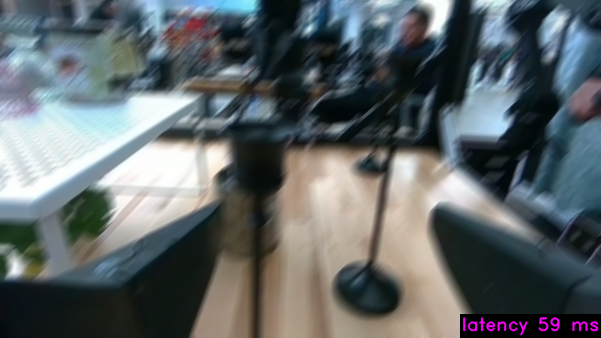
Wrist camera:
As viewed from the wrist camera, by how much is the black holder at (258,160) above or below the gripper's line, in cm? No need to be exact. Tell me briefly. Just 2 cm up.
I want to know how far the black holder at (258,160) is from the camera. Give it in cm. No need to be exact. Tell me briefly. Roughly 12 cm from the viewpoint.
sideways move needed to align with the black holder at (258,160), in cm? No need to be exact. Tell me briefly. From here, 3 cm left.
